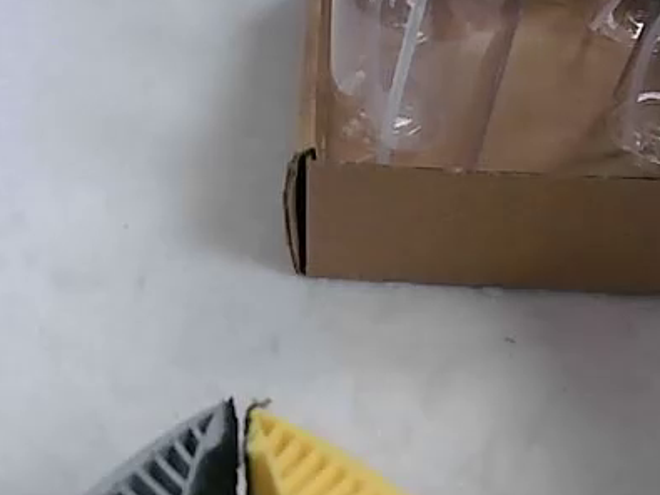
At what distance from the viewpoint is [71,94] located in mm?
287

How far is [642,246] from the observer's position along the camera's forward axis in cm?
21.7

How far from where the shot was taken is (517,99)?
0.30 meters

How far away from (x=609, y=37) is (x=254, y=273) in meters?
0.19

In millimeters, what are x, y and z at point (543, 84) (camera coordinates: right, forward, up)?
(85, 308, 65)

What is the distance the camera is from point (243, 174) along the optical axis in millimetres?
263

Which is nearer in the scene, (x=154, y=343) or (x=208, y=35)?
(x=154, y=343)

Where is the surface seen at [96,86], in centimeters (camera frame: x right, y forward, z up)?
(-9.0, 29.0, 6.2)

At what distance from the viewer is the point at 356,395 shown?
0.680 feet

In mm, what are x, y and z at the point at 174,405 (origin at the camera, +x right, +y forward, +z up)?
(-44, 210, -45)

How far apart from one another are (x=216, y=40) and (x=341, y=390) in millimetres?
166

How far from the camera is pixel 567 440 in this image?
20.0 centimetres

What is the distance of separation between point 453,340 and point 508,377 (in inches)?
0.71

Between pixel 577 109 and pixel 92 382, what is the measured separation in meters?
0.21

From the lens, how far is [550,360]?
0.21m

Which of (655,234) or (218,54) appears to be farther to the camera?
(218,54)

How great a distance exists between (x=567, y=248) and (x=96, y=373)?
0.460 feet

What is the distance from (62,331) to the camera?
0.22 meters

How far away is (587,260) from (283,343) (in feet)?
0.30

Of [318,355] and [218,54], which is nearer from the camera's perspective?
[318,355]

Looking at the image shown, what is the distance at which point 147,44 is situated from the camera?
0.31 meters
